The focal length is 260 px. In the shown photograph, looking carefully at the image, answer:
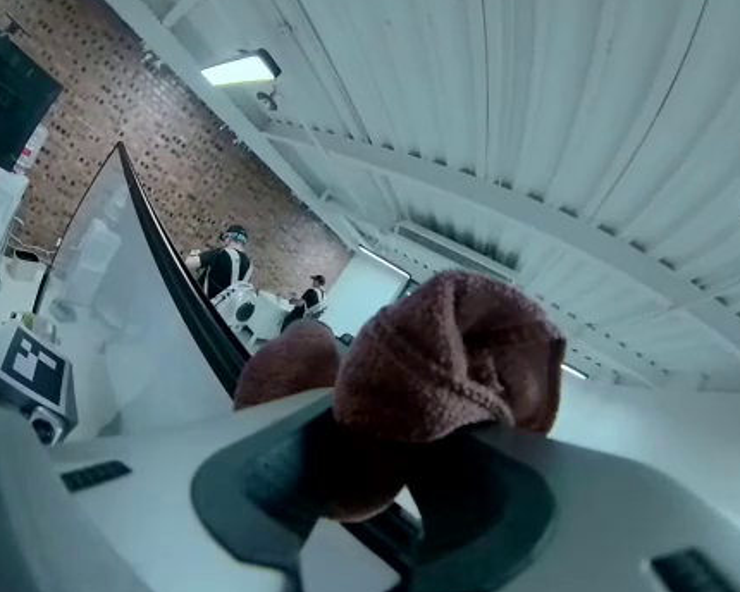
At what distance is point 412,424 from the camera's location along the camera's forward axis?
0.071 metres

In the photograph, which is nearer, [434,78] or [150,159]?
[434,78]

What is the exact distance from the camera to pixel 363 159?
195.5 cm

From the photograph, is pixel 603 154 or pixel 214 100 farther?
pixel 214 100

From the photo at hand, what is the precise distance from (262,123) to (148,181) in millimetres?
1458

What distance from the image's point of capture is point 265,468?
68 millimetres

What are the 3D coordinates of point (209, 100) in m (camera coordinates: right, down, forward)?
(-1.699, -1.971, 2.024)

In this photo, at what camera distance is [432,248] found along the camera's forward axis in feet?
8.329

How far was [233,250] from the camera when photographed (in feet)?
6.187

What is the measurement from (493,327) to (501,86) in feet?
4.278

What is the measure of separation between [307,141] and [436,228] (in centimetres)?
164.9

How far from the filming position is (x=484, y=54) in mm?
745

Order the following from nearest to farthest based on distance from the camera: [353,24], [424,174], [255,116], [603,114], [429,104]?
1. [603,114]
2. [353,24]
3. [429,104]
4. [424,174]
5. [255,116]

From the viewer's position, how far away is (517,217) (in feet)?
4.644

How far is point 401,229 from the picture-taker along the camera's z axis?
106.56 inches

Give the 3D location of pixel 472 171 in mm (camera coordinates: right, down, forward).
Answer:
(684, -823, 1546)

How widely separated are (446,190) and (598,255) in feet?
3.392

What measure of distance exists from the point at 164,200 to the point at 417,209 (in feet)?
9.065

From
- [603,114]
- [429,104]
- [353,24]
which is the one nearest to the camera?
[603,114]

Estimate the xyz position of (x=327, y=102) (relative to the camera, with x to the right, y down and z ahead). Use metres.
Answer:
(-0.347, -1.520, 1.729)

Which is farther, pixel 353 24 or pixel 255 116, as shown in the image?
pixel 255 116

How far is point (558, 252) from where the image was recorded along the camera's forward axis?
1714 millimetres

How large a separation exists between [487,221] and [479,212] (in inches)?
4.56
